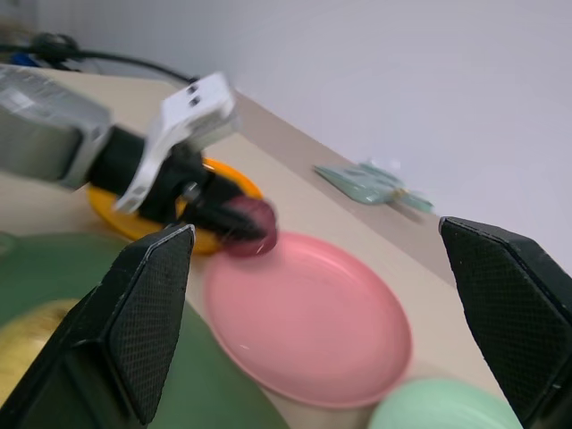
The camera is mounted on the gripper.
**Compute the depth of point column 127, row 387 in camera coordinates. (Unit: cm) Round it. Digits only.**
6

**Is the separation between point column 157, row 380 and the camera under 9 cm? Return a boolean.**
true

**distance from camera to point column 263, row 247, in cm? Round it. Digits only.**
31

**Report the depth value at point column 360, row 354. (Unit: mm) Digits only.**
303

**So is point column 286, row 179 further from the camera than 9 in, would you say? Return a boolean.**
true

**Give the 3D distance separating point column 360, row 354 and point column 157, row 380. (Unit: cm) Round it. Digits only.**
26

